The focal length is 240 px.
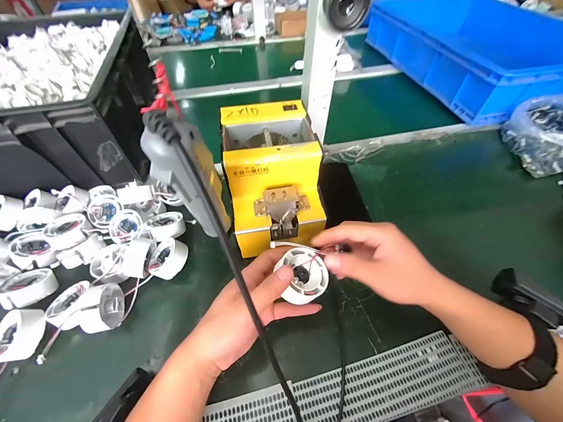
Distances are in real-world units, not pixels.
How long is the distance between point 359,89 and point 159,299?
896 mm

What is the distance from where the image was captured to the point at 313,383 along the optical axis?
0.904 ft

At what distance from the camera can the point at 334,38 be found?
33.1cm

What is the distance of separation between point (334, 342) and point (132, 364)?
0.25m

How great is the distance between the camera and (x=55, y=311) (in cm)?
29.7

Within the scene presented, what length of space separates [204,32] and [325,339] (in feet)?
3.72

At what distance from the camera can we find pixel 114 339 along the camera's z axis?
1.007 ft

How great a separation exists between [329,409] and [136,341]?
0.821 feet

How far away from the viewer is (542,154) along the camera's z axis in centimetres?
47.4

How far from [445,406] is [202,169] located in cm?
53.9

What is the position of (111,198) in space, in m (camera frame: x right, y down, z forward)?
(-0.281, -0.021, 0.399)

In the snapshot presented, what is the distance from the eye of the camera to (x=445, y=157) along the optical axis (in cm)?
51.7

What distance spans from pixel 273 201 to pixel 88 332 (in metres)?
0.27

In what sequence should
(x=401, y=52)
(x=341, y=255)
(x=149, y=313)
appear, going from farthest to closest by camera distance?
(x=401, y=52)
(x=149, y=313)
(x=341, y=255)

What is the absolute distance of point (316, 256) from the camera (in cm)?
26.6

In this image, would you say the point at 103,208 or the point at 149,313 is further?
the point at 103,208

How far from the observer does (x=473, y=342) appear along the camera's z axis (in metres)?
0.25

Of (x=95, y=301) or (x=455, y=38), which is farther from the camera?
(x=455, y=38)

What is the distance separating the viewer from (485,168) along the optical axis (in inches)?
19.92

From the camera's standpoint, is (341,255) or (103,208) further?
(103,208)

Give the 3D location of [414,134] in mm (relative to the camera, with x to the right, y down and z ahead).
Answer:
(297, -170, 536)

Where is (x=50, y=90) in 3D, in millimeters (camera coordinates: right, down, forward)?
(-457, -238, 476)

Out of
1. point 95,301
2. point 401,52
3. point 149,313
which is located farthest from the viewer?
point 401,52
